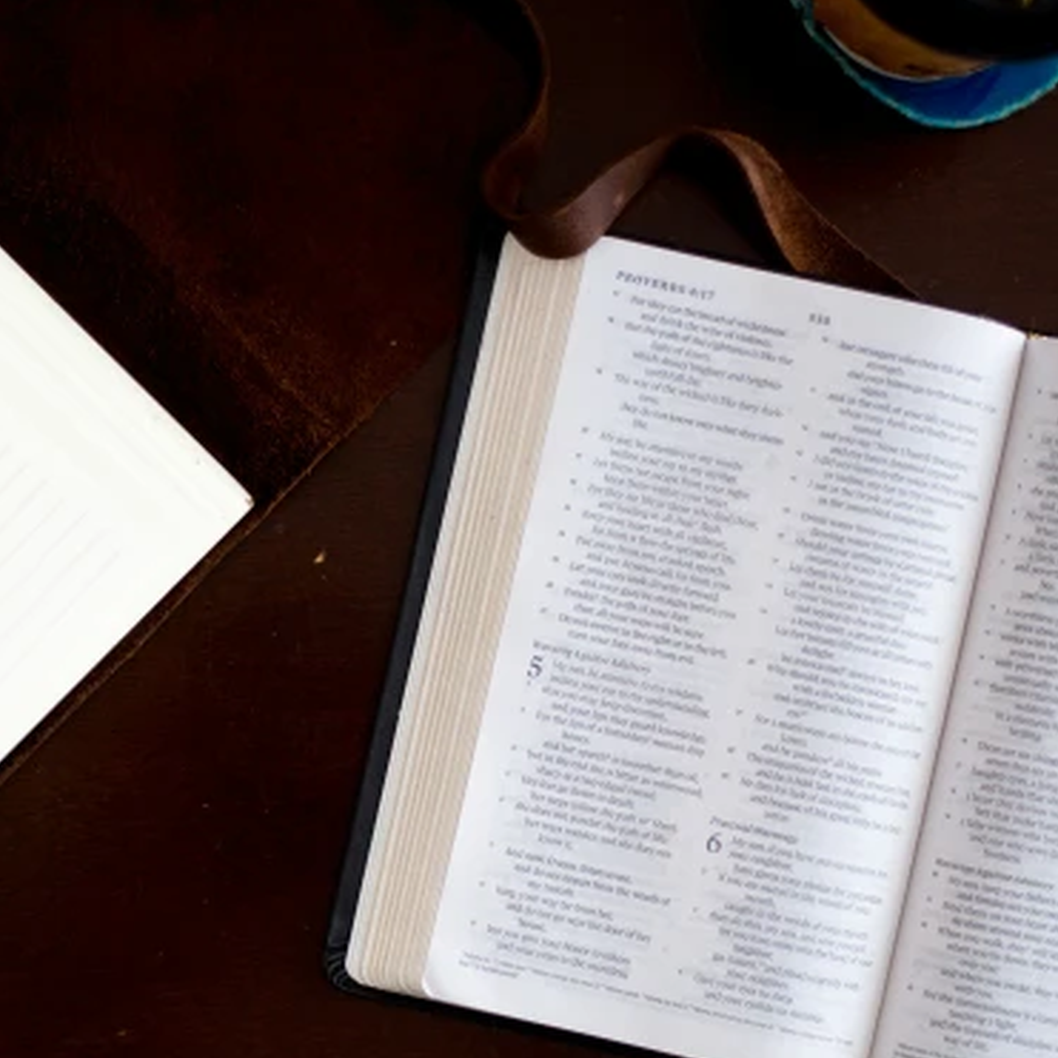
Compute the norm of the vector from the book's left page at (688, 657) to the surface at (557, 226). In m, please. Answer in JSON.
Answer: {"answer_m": 0.119}
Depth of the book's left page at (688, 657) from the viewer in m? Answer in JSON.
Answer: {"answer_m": 0.616}
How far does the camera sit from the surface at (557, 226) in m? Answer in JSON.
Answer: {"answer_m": 0.599}
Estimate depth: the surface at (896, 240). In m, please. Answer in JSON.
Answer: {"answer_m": 0.619}
